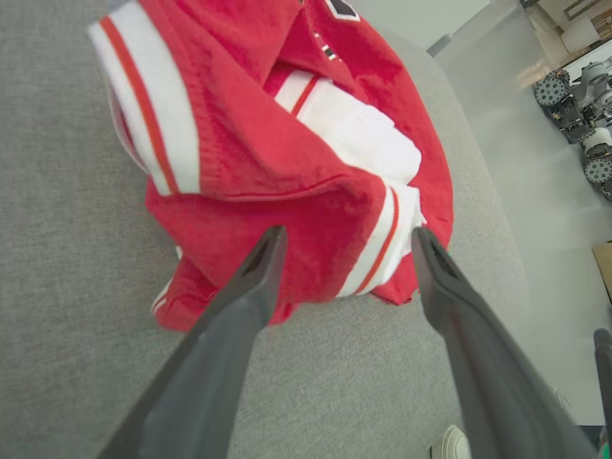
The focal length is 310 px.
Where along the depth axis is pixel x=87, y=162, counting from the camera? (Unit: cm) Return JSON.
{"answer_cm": 16.8}

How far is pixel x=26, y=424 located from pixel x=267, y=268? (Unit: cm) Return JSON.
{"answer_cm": 13.4}

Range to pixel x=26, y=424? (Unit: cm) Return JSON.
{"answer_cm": 13.3}

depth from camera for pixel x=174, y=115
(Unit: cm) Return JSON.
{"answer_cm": 9.7}

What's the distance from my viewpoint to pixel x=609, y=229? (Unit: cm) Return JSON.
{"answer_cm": 235.7}

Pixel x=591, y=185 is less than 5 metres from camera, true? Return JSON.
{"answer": true}

